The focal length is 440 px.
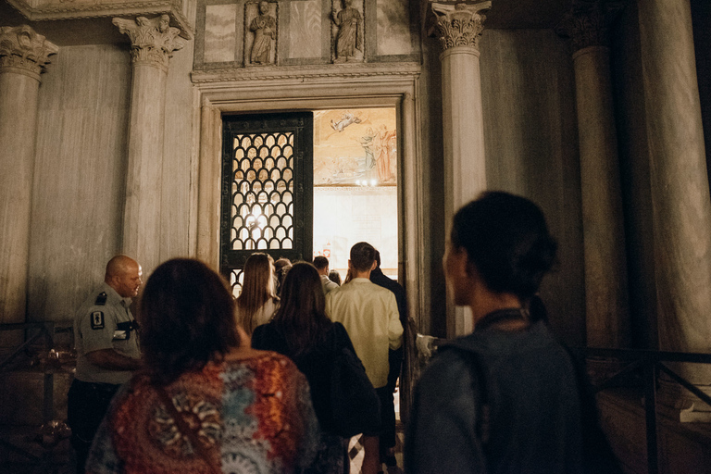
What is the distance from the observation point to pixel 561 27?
17.4ft

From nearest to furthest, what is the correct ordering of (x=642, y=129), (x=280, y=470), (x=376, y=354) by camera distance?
(x=280, y=470) < (x=376, y=354) < (x=642, y=129)

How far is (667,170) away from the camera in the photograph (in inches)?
138

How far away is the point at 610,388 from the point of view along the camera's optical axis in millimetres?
4270

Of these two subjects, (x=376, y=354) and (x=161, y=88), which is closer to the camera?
(x=376, y=354)

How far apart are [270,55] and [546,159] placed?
148 inches

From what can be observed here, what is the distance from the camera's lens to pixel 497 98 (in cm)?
543

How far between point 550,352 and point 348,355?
4.60ft

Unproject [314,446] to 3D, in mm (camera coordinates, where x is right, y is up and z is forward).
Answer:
(-140, -711, 1484)

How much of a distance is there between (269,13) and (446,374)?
19.9 feet

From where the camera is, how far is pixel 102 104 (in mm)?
5918

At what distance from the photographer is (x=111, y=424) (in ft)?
4.13

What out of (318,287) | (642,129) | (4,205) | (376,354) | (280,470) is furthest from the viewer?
(4,205)

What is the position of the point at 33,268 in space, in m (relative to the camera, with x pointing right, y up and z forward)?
(-4.22, -0.42, 5.75)

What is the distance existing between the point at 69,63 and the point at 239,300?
5059 mm

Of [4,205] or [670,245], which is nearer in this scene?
[670,245]

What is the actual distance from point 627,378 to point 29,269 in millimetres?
7230

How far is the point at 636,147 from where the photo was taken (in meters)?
4.73

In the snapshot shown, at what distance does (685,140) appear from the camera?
349 centimetres

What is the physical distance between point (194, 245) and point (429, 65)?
3.75 m

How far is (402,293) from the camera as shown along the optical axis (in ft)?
14.4

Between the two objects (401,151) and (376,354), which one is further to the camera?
(401,151)

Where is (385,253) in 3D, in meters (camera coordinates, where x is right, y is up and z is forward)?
(0.96, -0.51, 13.92)
